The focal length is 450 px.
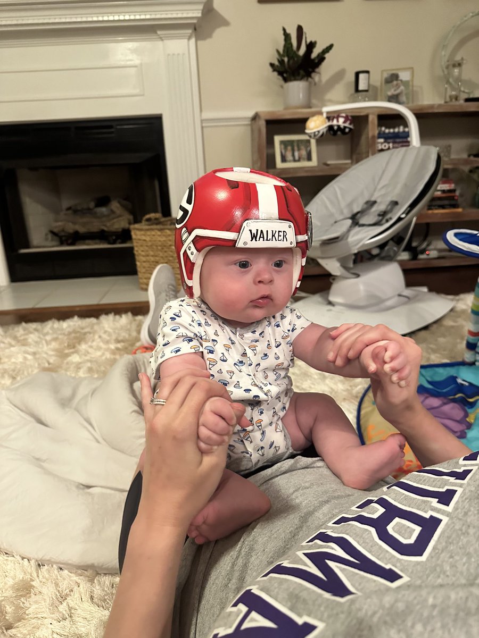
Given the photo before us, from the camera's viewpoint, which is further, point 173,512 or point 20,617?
point 20,617

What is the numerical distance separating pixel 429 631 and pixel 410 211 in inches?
72.4

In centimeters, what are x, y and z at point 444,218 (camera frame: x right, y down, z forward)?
(120, -59, 265)

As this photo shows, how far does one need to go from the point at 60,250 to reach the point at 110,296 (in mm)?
747

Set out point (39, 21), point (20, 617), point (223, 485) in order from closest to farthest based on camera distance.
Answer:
point (223, 485) < point (20, 617) < point (39, 21)

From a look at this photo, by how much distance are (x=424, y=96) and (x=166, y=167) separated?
179 cm

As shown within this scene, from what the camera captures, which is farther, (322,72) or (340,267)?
(322,72)

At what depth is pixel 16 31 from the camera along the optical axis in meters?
2.64

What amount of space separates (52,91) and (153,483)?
3016 mm

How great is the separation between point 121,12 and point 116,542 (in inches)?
113

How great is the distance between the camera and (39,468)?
0.99 m

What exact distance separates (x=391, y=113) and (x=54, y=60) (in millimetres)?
2062

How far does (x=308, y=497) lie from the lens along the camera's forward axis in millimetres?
585

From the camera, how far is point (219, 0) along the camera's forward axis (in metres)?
2.80

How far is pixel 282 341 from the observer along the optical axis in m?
0.77

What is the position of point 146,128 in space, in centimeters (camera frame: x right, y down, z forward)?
(-60, -122, 290)

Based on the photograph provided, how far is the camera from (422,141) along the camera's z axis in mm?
3111

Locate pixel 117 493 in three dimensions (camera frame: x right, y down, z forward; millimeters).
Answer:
(-262, 375, 969)

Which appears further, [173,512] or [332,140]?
[332,140]

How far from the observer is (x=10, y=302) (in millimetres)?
2660

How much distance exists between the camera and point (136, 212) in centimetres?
337

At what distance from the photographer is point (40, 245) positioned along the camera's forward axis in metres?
3.38

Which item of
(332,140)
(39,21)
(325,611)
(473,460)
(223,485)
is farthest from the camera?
(332,140)
